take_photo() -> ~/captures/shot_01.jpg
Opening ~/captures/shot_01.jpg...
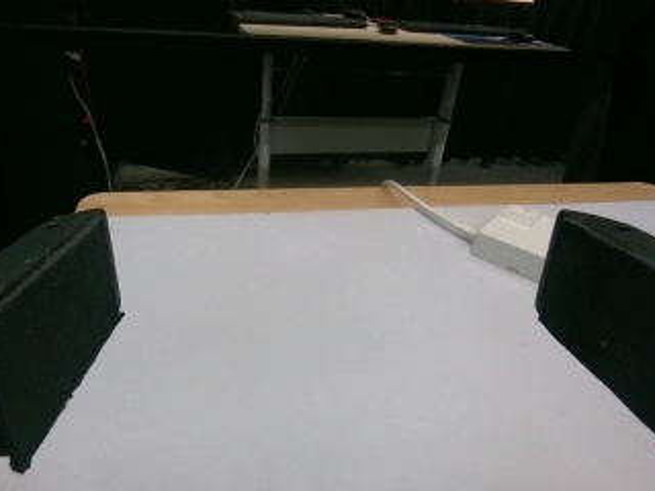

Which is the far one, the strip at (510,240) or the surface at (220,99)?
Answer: the surface at (220,99)
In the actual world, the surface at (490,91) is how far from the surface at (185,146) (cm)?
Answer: 167.9 cm
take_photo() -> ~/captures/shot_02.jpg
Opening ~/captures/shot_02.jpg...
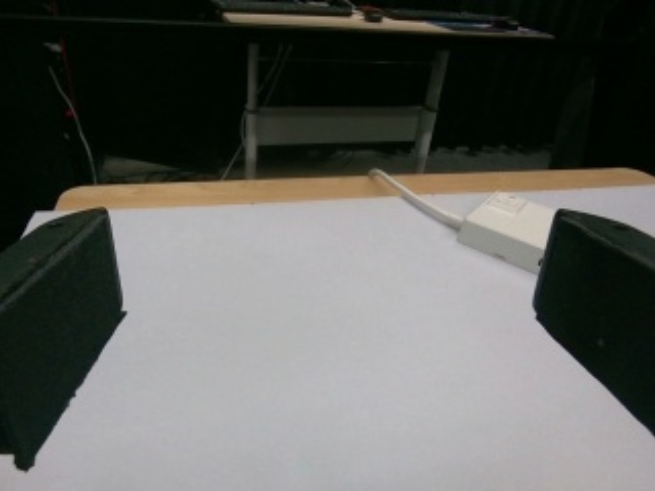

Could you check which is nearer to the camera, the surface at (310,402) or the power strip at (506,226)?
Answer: the surface at (310,402)
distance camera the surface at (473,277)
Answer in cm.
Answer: 37.8 cm
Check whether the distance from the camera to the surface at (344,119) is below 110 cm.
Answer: nope
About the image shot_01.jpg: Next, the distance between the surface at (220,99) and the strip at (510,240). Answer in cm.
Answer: 159.4 cm
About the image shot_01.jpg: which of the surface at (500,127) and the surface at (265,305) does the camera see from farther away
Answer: the surface at (500,127)
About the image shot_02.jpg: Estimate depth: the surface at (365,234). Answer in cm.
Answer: 42.2 cm
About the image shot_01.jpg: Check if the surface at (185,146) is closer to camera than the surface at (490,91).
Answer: yep
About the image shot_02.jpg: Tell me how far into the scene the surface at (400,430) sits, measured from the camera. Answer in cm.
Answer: 24.1 cm
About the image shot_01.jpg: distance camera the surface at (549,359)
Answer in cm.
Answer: 31.4 cm
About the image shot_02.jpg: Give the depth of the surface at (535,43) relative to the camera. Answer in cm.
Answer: 121.6 cm
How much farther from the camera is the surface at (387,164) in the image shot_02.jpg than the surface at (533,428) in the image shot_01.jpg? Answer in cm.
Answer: 207.4 cm
